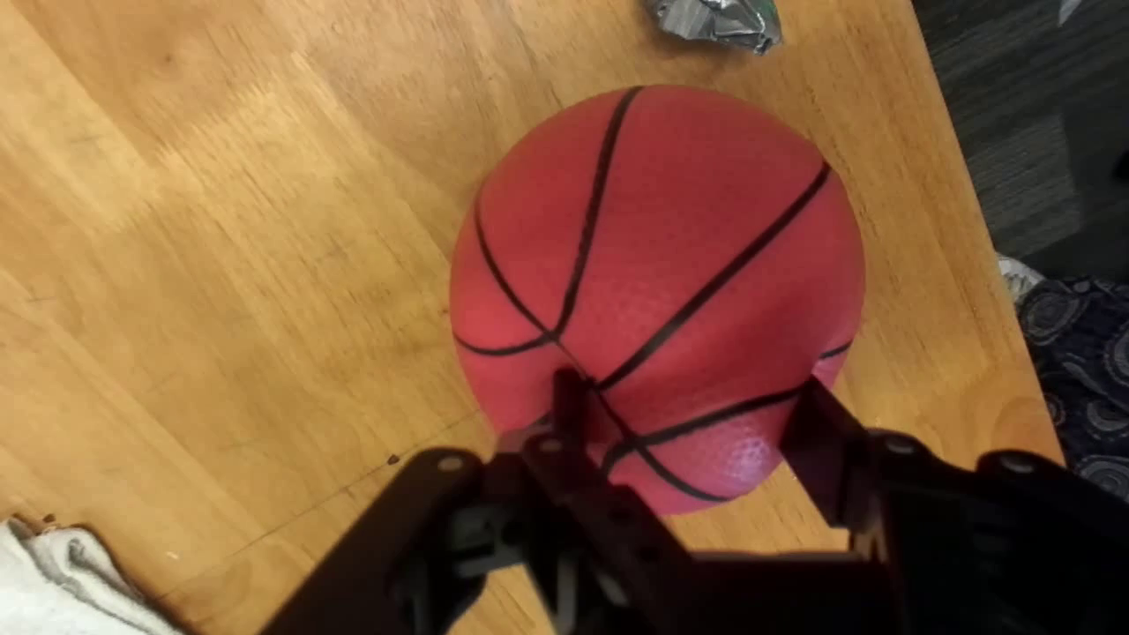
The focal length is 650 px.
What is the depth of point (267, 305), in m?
0.282
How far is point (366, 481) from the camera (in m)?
0.317
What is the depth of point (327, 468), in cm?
31.2
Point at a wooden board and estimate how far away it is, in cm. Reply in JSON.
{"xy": [252, 144], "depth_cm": 25.9}
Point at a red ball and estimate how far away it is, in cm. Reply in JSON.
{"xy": [656, 265], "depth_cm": 14.0}
